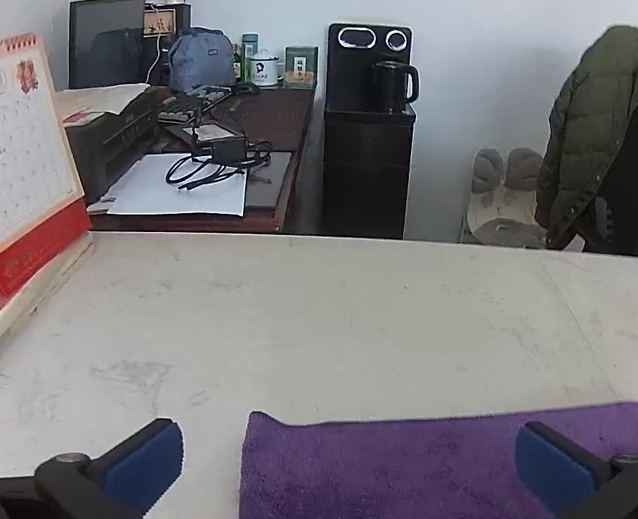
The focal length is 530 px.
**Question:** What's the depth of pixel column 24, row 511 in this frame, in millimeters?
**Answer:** 75 mm.

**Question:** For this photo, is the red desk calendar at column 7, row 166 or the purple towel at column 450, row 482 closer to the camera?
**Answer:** The purple towel.

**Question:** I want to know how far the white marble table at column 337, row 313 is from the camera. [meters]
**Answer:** 0.512 m.

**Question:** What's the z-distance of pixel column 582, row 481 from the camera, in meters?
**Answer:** 0.091 m.

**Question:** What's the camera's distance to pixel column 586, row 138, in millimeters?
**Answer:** 1221 mm.

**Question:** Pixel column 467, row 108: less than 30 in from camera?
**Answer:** No.

